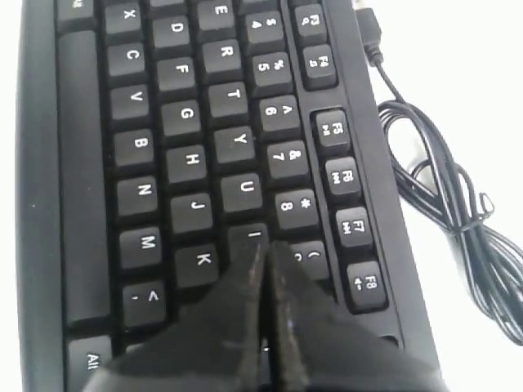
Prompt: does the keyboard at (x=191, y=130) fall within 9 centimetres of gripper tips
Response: yes

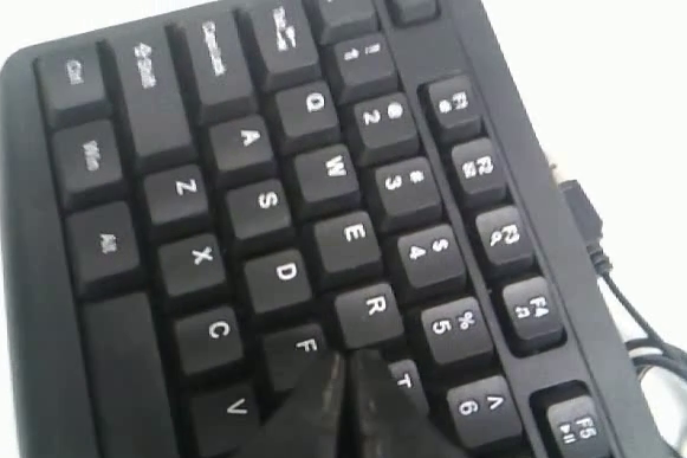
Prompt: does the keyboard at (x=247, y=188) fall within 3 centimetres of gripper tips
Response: no

